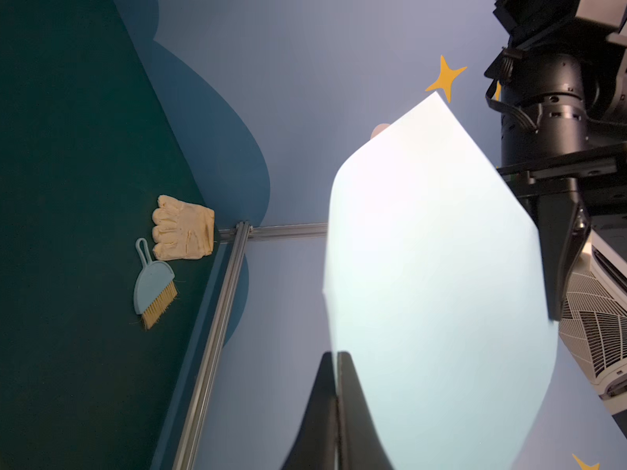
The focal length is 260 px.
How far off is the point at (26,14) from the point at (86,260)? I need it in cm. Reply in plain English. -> The 3D distance between the point at (86,260) and the point at (26,14) comes to 32.3 centimetres.
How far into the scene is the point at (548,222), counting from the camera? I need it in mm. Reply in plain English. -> Measured from the camera, the point at (548,222) is 172 millimetres away.
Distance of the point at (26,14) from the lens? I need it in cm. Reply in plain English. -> Along the camera's viewing axis, the point at (26,14) is 36.2 centimetres out.
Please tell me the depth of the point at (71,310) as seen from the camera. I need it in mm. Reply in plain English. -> The depth of the point at (71,310) is 414 millimetres.
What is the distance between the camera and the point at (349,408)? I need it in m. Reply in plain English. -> In camera coordinates, the point at (349,408) has a depth of 0.073 metres.
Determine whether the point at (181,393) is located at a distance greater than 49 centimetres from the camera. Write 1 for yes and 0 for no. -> 1
